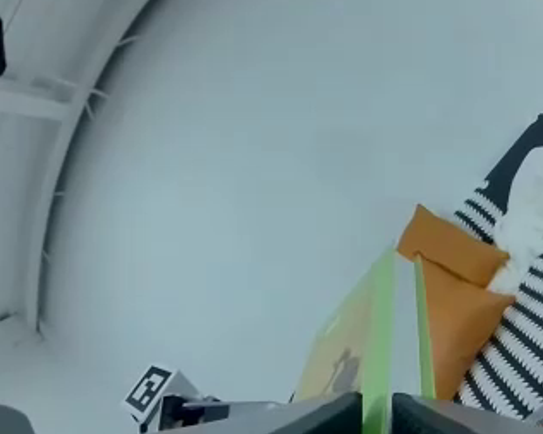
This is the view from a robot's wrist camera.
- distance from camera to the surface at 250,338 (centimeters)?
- Roughly 133.5 centimeters from the viewpoint.
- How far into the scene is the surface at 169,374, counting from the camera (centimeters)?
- Roughly 27.1 centimeters.
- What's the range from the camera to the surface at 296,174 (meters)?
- The surface at 296,174 sits about 1.201 meters away.
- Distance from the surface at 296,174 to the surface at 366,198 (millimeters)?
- 335 millimeters
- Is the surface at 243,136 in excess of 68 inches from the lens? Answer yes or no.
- No.
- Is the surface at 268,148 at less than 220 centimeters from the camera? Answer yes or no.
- Yes.
